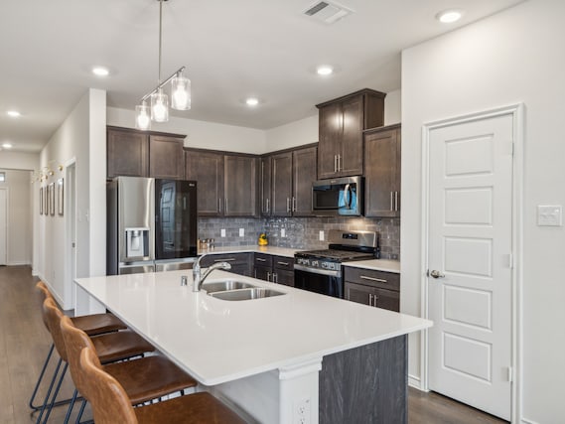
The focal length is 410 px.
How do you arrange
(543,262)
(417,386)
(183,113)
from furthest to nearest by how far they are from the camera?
(183,113), (417,386), (543,262)

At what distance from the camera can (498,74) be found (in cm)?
263

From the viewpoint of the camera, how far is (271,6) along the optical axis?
2521mm

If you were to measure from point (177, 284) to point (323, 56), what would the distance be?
209 centimetres

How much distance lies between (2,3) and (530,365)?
3824mm

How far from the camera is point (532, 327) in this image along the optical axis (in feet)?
8.10

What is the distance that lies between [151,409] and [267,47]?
8.43 ft

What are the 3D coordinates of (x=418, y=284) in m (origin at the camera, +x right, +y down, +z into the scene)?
(1.01, 0.54, 3.10)

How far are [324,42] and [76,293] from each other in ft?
12.9

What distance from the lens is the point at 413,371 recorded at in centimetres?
314

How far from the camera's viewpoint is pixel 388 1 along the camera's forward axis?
2.47m

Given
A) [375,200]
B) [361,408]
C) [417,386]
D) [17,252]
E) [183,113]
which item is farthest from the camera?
[17,252]

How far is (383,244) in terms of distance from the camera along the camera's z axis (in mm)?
4319

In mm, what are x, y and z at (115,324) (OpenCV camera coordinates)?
(-1095, 736, 2675)

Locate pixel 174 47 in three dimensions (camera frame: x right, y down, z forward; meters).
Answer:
(-0.82, -1.25, 3.11)

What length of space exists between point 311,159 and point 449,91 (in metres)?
2.20

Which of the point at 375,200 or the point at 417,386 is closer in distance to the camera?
the point at 417,386

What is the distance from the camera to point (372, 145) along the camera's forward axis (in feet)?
13.2

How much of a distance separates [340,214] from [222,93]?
1.77 meters

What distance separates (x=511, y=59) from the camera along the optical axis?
257 centimetres

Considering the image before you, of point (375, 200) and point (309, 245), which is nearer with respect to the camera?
point (375, 200)

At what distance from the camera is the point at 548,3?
240 cm
